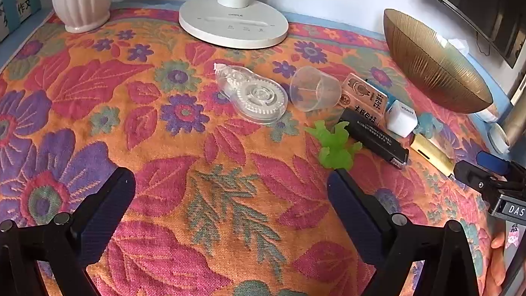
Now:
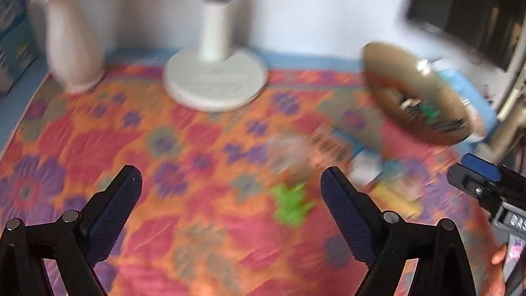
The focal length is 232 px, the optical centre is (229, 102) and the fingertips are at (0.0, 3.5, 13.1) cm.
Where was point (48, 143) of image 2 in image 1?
[37, 77]
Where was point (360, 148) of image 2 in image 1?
[394, 99]
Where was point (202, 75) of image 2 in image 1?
[221, 17]
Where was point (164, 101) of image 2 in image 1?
[178, 38]
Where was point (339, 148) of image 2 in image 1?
[373, 95]
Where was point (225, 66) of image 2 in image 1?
[245, 11]
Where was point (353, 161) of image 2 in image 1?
[390, 109]
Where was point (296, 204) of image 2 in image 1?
[340, 147]
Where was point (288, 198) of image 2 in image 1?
[329, 139]
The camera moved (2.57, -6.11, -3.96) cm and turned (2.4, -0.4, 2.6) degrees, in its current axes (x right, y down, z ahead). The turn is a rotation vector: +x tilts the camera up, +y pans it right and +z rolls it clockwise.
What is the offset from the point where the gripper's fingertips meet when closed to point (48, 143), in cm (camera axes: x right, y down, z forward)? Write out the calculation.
Same point in image 1: (37, 77)
Lens distortion: too large to triangulate
Depth by eye ≈ 22.7 cm
Right of the camera ≈ -23.1 cm
Down from the camera ≈ 5.1 cm
Offset = (right, down, depth) − fingertips = (-23.1, 5.1, 22.7) − (0.0, 3.5, 13.1) = (-23.1, 1.6, 9.6) cm
Would the fingertips close on that exact spot? no
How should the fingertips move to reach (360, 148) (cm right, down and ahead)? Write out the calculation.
Same point in image 1: (394, 99)
Lens distortion: too large to triangulate
Depth by eye ≈ 26.3 cm
Right of the camera ≈ 17.1 cm
Down from the camera ≈ 5.9 cm
Offset = (right, down, depth) − fingertips = (17.1, 5.9, 26.3) − (0.0, 3.5, 13.1) = (17.1, 2.4, 13.2) cm
Would the fingertips close on that exact spot? no
